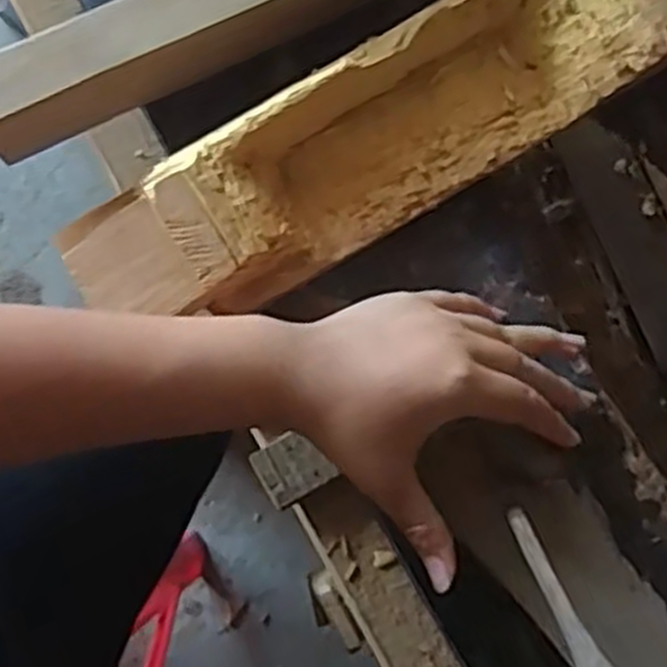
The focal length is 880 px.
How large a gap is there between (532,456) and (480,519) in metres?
0.038

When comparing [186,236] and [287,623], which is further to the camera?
[287,623]

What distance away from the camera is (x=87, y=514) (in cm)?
64.1

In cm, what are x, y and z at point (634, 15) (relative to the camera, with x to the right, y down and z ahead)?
(15.3, -16.2, 43.4)

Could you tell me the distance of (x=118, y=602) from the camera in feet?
1.975

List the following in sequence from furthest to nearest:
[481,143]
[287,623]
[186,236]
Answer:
[287,623] > [481,143] > [186,236]

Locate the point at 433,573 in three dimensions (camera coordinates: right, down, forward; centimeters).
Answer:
(4.3, 10.2, 39.2)

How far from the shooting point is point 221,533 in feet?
3.621

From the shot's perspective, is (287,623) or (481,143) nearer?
(481,143)

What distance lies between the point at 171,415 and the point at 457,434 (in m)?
0.136

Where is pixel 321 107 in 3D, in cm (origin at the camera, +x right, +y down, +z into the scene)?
(-0.6, -11.6, 44.0)

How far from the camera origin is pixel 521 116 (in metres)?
0.457

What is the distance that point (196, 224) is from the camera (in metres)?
0.408

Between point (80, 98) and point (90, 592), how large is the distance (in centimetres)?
34.1

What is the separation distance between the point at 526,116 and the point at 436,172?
5.9 cm

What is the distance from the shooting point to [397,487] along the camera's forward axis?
38.4cm

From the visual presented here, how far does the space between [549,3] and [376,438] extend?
0.813 ft

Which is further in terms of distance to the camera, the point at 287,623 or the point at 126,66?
the point at 287,623

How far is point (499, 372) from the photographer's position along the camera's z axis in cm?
38.8

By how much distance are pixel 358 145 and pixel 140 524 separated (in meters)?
0.330

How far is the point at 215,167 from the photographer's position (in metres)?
0.416

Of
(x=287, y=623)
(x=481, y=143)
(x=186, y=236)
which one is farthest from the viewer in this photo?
(x=287, y=623)

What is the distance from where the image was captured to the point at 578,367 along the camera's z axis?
0.449 meters
